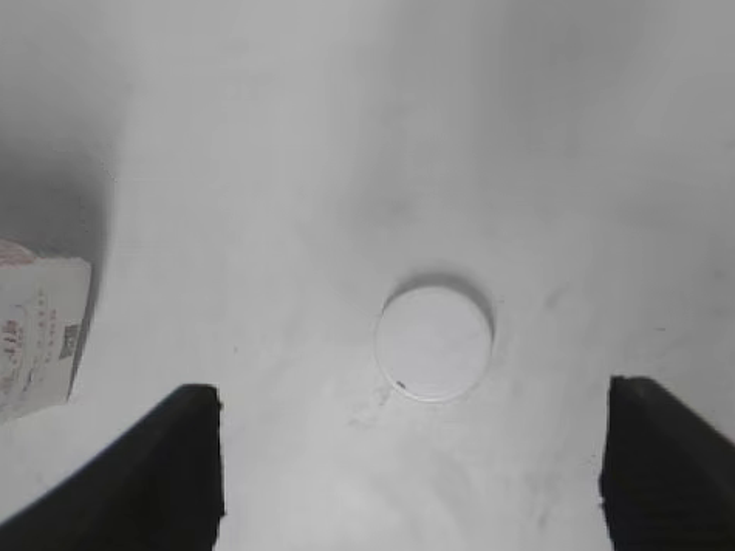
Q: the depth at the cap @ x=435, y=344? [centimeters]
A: Roughly 25.0 cm
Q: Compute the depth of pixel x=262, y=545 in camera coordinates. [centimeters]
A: Roughly 26.7 cm
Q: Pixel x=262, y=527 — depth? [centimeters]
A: Roughly 26.7 cm
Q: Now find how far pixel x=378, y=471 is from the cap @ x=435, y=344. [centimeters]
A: Roughly 4.8 cm
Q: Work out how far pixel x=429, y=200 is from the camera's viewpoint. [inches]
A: Roughly 9.7 in
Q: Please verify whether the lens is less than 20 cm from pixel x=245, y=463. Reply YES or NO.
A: NO
